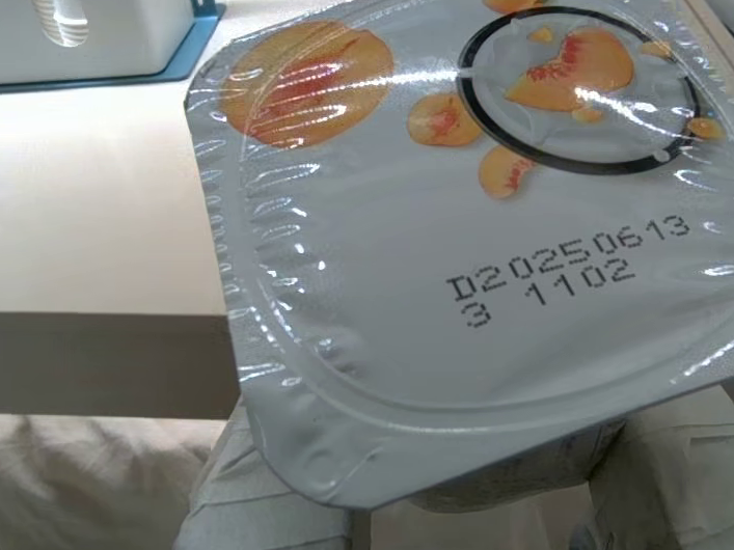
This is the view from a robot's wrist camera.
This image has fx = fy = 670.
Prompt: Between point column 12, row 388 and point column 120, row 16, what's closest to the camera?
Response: Point column 12, row 388

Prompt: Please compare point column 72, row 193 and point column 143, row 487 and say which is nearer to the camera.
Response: Point column 72, row 193

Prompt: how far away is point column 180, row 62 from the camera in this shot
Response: Approx. 62.8 cm

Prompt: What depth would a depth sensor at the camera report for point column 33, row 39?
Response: Approx. 59.2 cm

